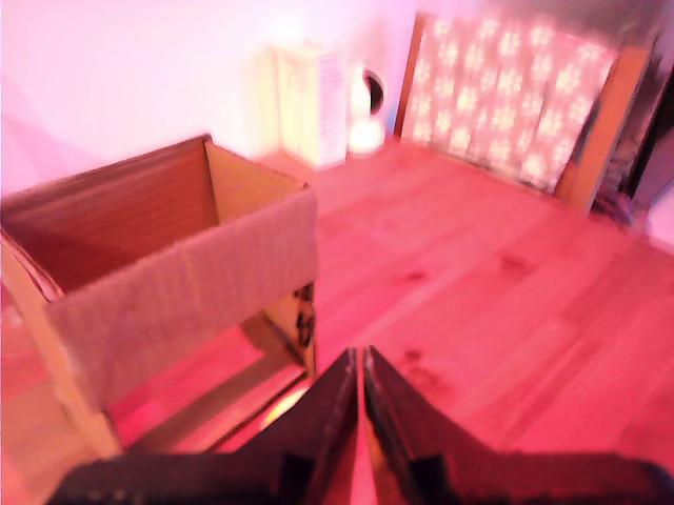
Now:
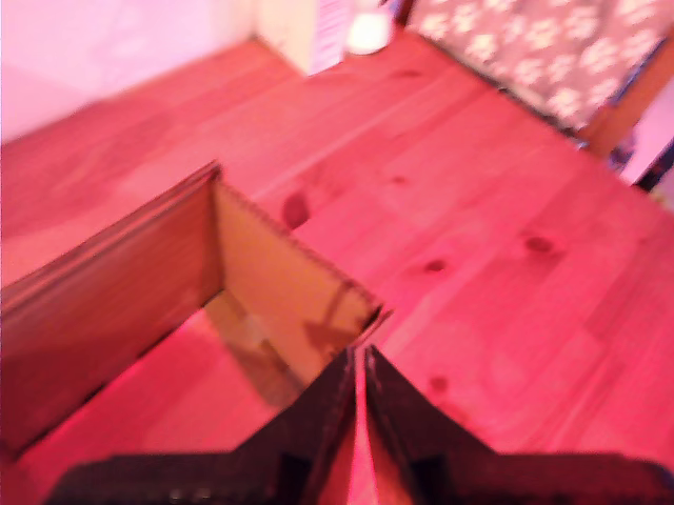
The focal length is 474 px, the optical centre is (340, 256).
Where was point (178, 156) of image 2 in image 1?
hidden
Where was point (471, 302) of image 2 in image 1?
[447, 299]
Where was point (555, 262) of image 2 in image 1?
[528, 273]
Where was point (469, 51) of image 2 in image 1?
[452, 145]
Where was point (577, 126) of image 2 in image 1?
[550, 184]
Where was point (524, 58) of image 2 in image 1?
[494, 139]
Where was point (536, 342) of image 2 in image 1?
[509, 327]
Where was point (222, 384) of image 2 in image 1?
[221, 348]
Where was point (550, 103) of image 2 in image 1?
[523, 170]
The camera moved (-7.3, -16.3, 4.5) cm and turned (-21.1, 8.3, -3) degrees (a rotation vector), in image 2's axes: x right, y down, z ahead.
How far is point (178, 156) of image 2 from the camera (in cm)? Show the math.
Same point in image 1: hidden, so can't triangulate
Depth by eye ~ 44.2 cm
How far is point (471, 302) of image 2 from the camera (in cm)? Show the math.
Same point in image 1: (447, 299)
Lens distortion: small
With the camera's turn undone = (447, 299) rotated by (21.1, -8.3, 3) degrees = (381, 126)
Disparity in y = 126 - 302 = -176 px
Pixels from centre = 126 - 256 = -130 px
Depth = (focal length * move down - pixels from centre * move ahead) / disparity = (474 * (-16.3) - (-130) * 4.5) / (-176) = (-7726.2 - (-585)) / (-176) = -7141.2 / (-176) = 40.6 cm
